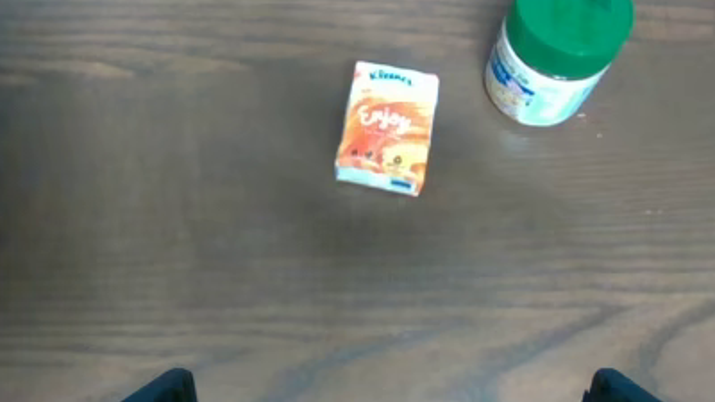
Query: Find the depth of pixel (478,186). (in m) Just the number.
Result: 0.358
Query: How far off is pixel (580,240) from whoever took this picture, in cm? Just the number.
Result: 34.6
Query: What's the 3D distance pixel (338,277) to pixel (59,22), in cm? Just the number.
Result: 25.8
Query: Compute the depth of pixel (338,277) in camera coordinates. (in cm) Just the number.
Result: 33.7
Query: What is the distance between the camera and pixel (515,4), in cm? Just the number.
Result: 30.9
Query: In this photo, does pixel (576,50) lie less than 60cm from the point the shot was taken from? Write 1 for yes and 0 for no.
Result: 1
